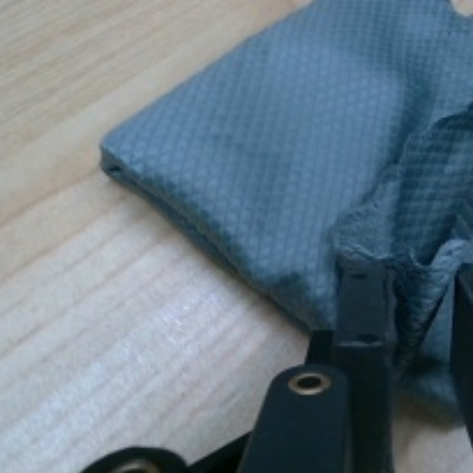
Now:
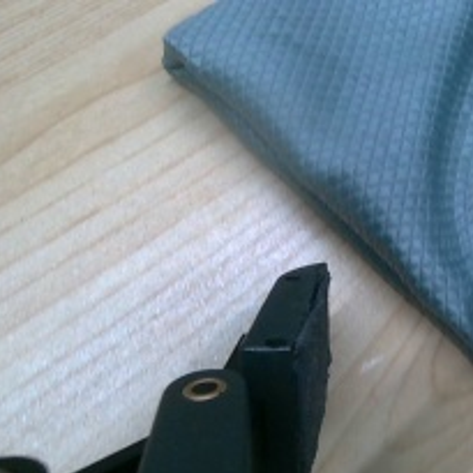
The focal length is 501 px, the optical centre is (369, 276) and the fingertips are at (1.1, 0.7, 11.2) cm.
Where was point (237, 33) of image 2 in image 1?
[178, 136]
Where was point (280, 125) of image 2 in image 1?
[228, 230]
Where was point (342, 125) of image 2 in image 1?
[290, 224]
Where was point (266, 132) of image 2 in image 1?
[215, 236]
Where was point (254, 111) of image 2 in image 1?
[201, 217]
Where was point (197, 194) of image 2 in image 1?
[148, 299]
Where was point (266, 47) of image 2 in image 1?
[209, 150]
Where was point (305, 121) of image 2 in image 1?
[253, 225]
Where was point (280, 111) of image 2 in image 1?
[227, 217]
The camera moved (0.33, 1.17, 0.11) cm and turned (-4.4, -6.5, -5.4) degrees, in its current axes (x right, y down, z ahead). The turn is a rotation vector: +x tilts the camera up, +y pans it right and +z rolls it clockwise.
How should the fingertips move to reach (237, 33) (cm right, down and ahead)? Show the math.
In image 1: (178, 136)
Lens distortion: small
Corrected for the turn = (178, 136) rotated by (4.4, 6.5, 5.4) degrees = (252, 84)
Shift in y = 84 − 33 = 51 px
Pixels from centre = 84 − 276 = -192 px
Depth = (focal length × move down − pixels from centre × move ahead) / shift = (501 × 1.17 − (-192) × 0.11) / 51 = (586.17 − (-21.12)) / 51 = 607.29 / 51 = 11.9 cm
Right of the camera = (x − centre x) × depth / focal length = (237 − 369) × 11.9 / 501 = -3.1 cm
Down from the camera = (y − centre y) × depth / focal length = (33 − 276) × 11.9 / 501 = -5.8 cm
From the fingertips = (right, down, depth) − fingertips = (-3.1, -5.8, 11.9) − (1.1, 0.7, 11.2) = (-4.2, -6.5, 0.7) cm
Between the fingers? no
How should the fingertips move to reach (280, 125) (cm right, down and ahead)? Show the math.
In image 1: (228, 230)
Lens distortion: small
Corrected for the turn = (228, 230) rotated by (4.4, 6.5, 5.4) degrees = (293, 182)
Shift in y = 182 − 125 = 57 px
Pixels from centre = 182 − 276 = -94 px
Depth = (focal length × move down − pixels from centre × move ahead) / shift = (501 × 1.17 − (-94) × 0.11) / 57 = (586.17 − (-10.34)) / 57 = 596.51 / 57 = 10.5 cm
Right of the camera = (x − centre x) × depth / focal length = (280 − 369) × 10.5 / 501 = -1.9 cm
Down from the camera = (y − centre y) × depth / focal length = (125 − 276) × 10.5 / 501 = -3.2 cm
From the fingertips = (right, down, depth) − fingertips = (-1.9, -3.2, 10.5) − (1.1, 0.7, 11.2) = (-3.0, -3.9, -0.7) cm
Between the fingers? no
